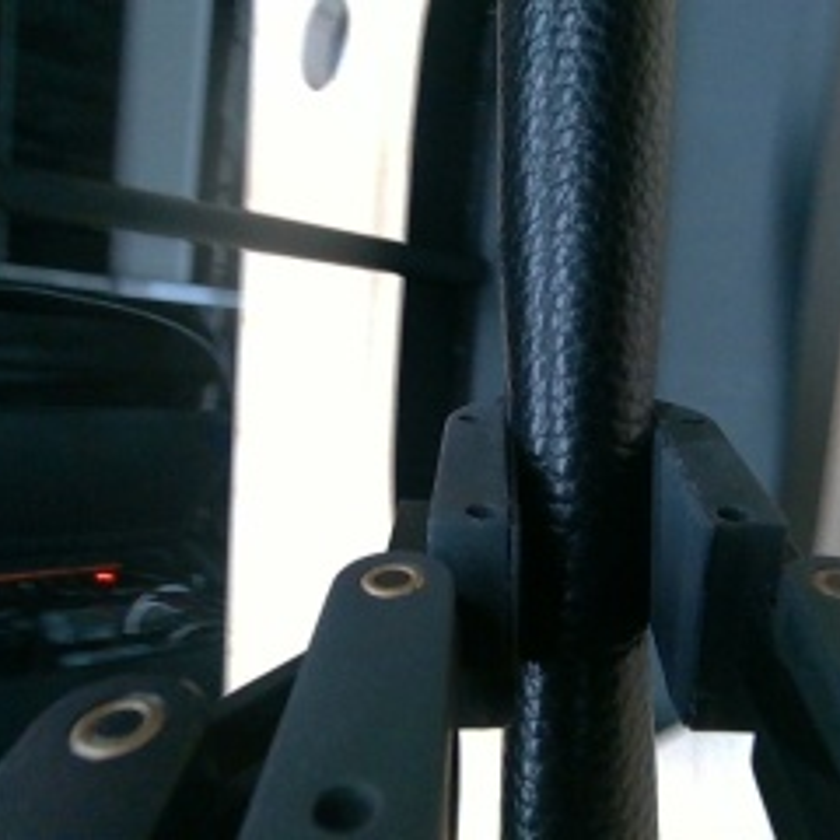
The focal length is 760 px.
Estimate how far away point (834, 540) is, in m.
0.20
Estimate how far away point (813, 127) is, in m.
0.19
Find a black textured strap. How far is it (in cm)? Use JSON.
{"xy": [586, 47], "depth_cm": 8.8}
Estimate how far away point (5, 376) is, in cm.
154.1
